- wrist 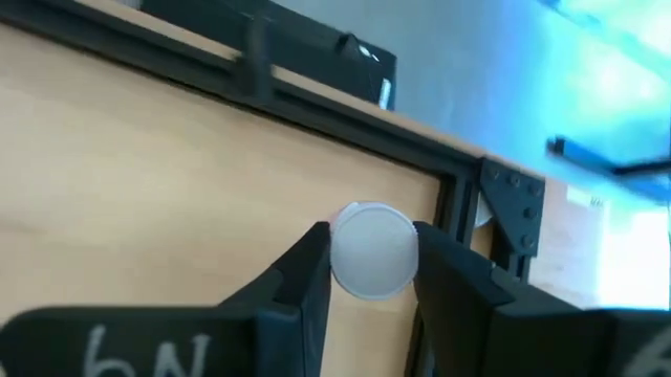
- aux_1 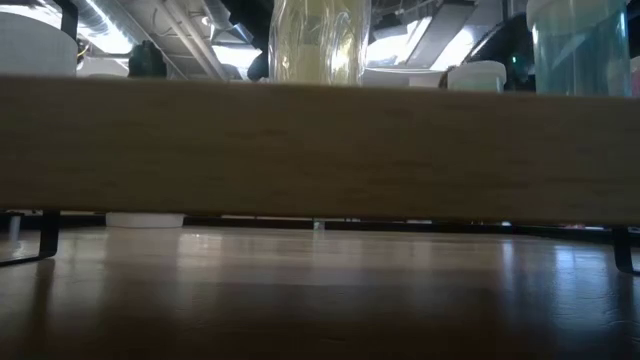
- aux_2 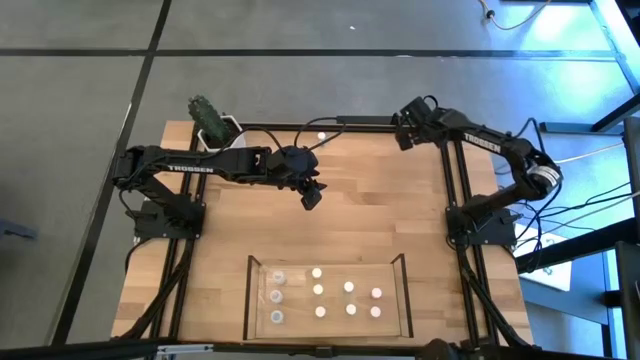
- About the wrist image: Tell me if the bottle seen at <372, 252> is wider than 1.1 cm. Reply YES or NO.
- YES
